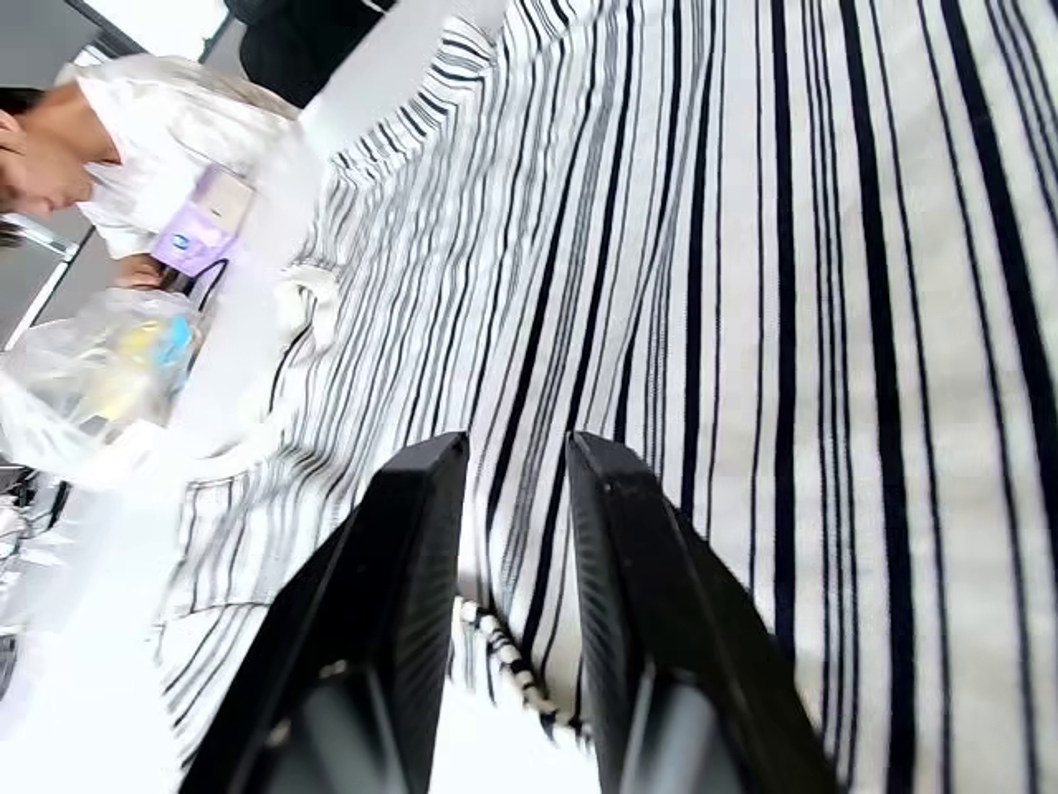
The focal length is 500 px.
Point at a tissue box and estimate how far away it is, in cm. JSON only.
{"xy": [195, 239], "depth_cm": 67.1}
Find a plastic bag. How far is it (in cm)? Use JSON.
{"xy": [90, 381], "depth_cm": 48.1}
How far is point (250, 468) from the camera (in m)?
0.309
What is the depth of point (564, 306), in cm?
18.5
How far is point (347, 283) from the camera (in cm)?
34.0
